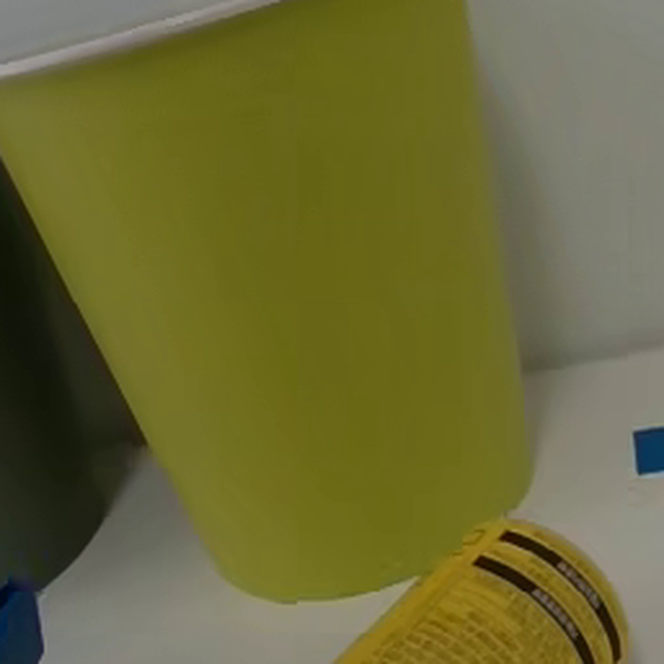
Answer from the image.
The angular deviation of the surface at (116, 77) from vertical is 11°.
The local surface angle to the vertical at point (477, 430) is 7°.
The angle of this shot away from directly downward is 70°.
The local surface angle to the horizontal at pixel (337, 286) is 82°.
